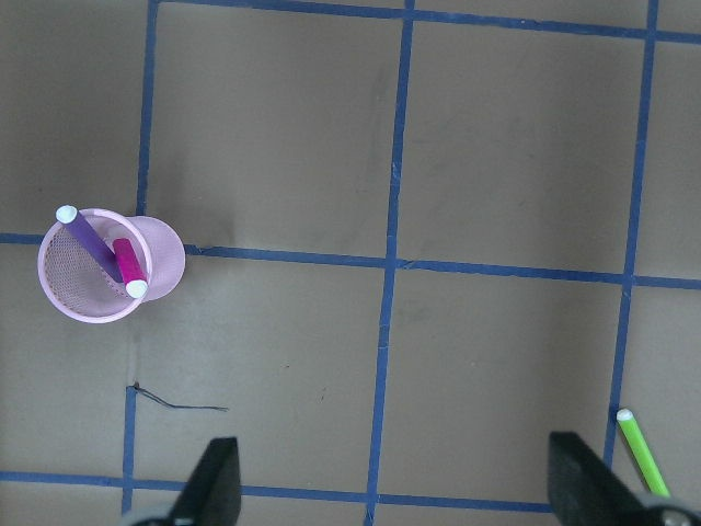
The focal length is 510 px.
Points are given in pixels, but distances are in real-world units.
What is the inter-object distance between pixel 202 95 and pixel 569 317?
1.377 feet

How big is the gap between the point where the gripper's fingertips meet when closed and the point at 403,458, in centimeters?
38.4

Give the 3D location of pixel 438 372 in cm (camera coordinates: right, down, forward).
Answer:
(8.6, 10.9, 51.0)

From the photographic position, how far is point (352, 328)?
50.6 cm

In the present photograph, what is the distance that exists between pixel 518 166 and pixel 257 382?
0.334 meters

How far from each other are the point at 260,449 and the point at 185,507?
0.427 metres

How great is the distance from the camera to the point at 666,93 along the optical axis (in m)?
0.496

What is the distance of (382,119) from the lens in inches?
19.40

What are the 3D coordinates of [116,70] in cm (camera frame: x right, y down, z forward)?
(-22.5, -18.4, 48.5)

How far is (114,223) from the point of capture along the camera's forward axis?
17.95 inches

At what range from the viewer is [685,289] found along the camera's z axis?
1.670 feet

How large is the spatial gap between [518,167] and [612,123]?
10.1 centimetres

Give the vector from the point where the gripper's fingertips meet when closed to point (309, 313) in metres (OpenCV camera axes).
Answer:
(-0.055, -0.007, 0.344)

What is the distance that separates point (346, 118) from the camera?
49.2 centimetres

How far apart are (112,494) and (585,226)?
21.44 inches

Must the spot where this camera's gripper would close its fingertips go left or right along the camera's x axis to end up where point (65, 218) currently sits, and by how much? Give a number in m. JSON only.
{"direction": "left", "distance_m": 0.223}

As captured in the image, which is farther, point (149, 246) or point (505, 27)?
point (505, 27)

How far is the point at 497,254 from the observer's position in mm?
503

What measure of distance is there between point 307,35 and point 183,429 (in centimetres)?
40.4

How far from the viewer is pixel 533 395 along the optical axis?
51.3 cm

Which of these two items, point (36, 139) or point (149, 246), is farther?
point (36, 139)

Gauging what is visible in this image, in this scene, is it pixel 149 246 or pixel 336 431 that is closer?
pixel 149 246

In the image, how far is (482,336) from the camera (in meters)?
0.508

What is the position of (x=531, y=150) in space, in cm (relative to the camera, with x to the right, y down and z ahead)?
(17.5, -11.0, 49.7)

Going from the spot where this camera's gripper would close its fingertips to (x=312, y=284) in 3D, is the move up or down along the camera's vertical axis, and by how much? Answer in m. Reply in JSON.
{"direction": "up", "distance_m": 0.037}
